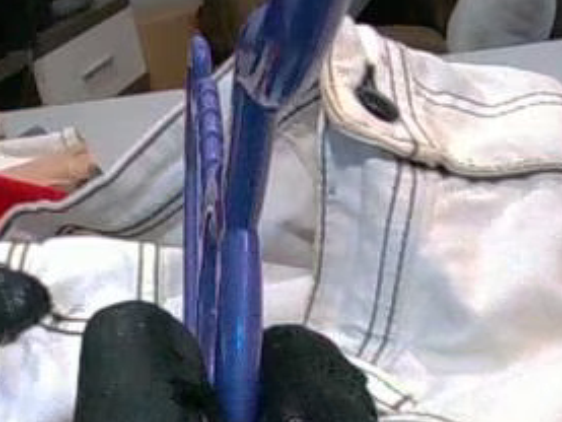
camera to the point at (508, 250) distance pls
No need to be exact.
approximately 25cm
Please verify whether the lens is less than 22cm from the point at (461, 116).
no
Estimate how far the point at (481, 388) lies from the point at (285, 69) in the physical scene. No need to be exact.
approximately 18cm
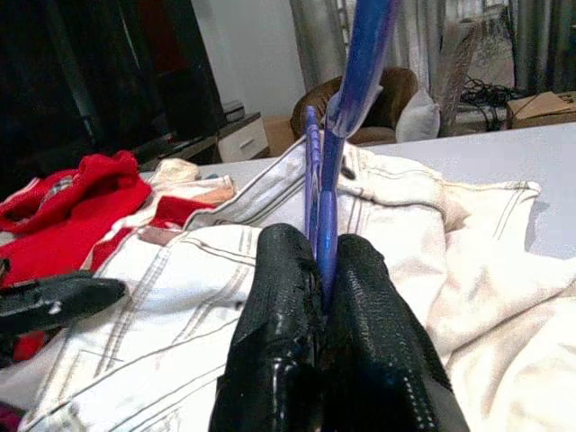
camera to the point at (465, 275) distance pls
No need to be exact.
approximately 25cm
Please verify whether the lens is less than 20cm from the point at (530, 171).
no
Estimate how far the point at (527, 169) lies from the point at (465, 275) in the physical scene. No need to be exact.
approximately 33cm
